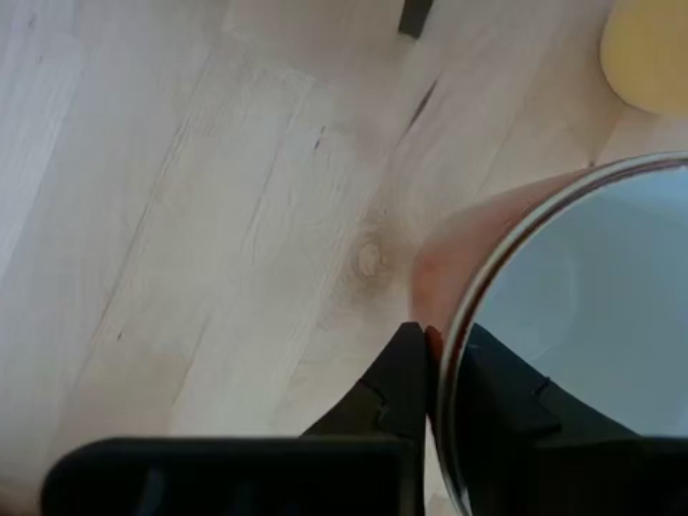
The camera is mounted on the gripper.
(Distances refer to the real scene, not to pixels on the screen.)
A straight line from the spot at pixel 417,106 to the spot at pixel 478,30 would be 46 mm long.
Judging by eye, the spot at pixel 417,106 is 221 mm from the camera.
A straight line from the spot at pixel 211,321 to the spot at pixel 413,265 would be 103 mm long.
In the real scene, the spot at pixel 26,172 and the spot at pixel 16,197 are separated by 12 mm, point to point.
